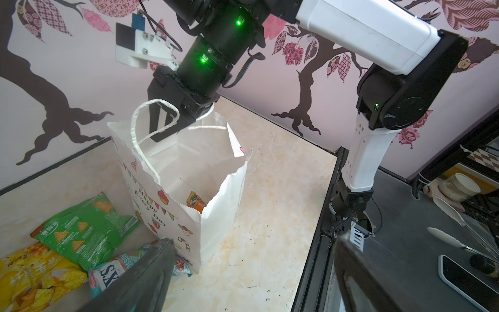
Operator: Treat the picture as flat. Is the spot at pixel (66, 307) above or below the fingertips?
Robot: below
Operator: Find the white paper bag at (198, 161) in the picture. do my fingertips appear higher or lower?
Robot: lower
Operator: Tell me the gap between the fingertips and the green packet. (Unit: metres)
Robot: 0.449
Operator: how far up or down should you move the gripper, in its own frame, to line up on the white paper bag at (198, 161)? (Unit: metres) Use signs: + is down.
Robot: 0.132
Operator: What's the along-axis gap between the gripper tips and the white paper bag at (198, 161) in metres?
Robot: 0.311
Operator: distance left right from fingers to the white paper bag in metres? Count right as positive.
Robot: -0.128
